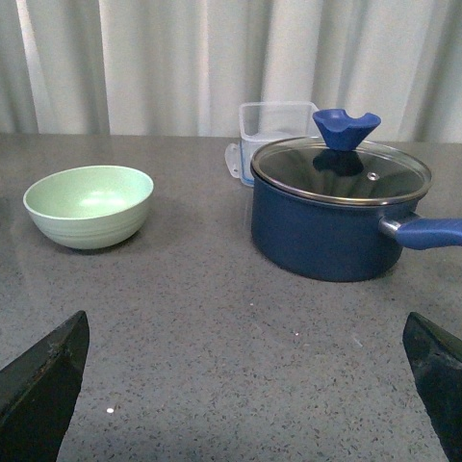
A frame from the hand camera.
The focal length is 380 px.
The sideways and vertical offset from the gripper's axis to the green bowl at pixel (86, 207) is 15cm to the left and 13cm down.
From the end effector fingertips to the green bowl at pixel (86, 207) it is 39cm.
